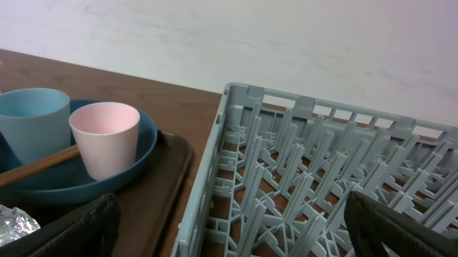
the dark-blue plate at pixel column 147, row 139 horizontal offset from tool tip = 11.6 centimetres to the left.
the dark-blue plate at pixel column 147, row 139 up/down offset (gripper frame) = 8.3 centimetres down.
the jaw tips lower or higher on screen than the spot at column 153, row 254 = Higher.
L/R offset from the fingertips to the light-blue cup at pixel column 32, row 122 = 21.2 centimetres to the left.
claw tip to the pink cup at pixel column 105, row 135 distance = 19.8 centimetres.
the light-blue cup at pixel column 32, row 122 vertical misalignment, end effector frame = 2.7 centimetres down.
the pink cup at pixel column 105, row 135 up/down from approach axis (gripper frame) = 3.8 centimetres down.
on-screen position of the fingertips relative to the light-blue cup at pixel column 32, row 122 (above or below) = Below.
